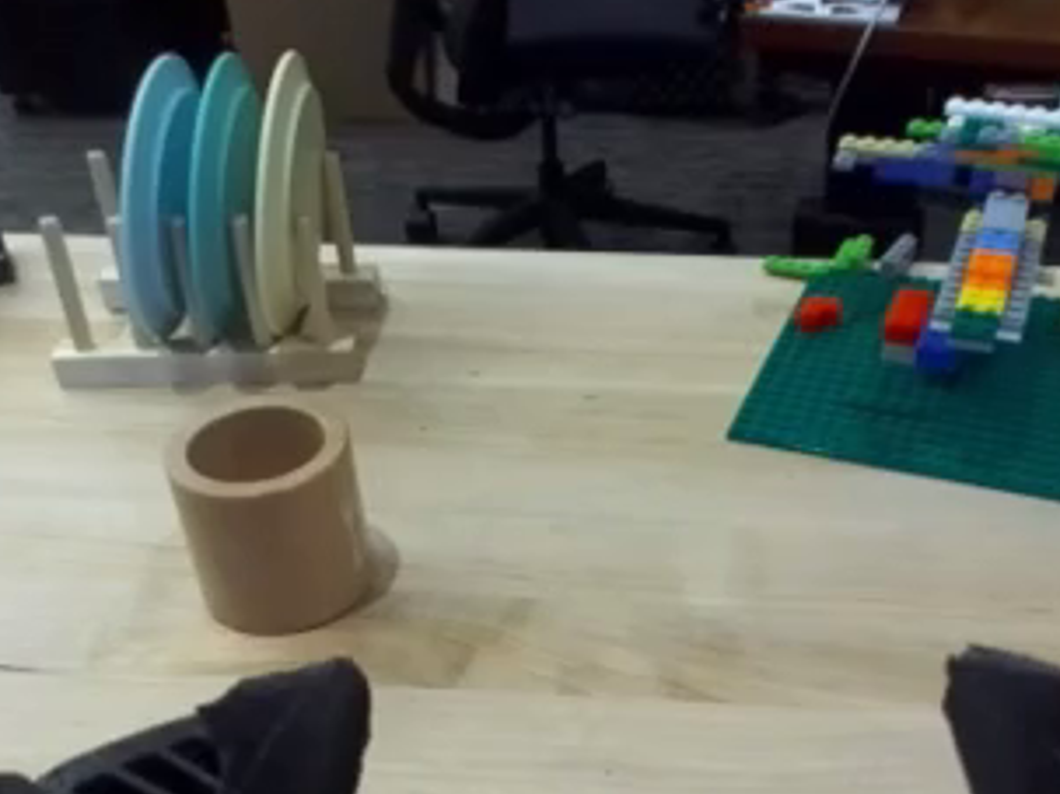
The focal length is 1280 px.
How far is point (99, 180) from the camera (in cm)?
54.6
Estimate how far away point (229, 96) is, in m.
0.495
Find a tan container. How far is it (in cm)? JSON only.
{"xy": [288, 554], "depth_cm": 40.6}
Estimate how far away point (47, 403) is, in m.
0.535
